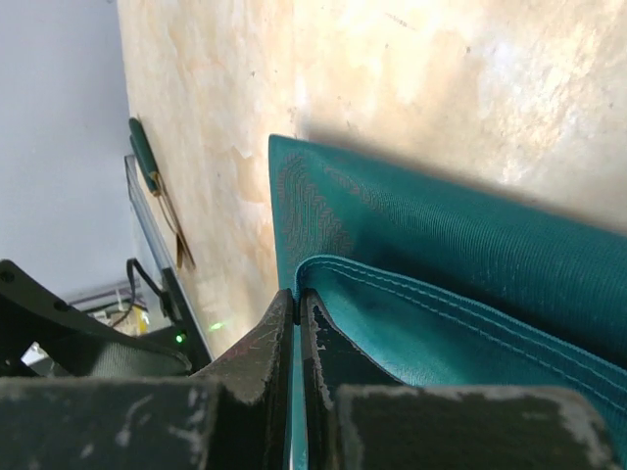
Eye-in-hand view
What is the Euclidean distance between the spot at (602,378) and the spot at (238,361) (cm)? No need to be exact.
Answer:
7 cm
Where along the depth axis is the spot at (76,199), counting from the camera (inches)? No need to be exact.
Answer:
25 in
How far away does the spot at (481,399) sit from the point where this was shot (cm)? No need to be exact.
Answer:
3 cm
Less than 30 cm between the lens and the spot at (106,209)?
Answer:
no
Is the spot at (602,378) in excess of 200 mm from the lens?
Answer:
no
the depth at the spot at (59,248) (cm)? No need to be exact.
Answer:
66 cm
